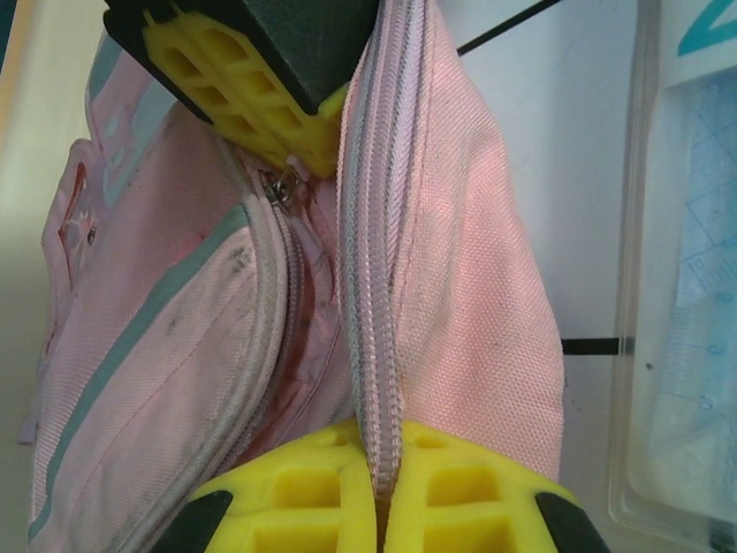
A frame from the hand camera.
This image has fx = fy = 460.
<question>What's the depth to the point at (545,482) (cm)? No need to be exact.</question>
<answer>Roughly 7 cm from the viewpoint.</answer>
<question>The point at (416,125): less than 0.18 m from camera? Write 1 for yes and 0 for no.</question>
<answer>1</answer>
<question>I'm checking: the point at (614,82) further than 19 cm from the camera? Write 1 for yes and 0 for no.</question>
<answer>0</answer>
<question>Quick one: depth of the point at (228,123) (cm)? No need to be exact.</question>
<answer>Depth: 14 cm.</answer>
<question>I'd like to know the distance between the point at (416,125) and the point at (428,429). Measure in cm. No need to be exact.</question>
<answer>Looks like 7 cm.</answer>
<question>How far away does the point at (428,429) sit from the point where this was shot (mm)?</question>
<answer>About 85 mm from the camera.</answer>
